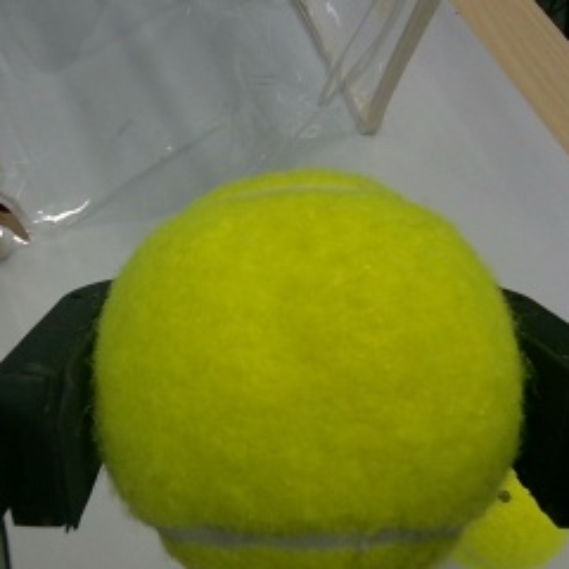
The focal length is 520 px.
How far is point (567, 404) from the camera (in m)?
0.070
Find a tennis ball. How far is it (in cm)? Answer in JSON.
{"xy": [309, 371], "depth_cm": 6.0}
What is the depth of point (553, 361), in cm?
7.3
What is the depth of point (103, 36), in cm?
31.2
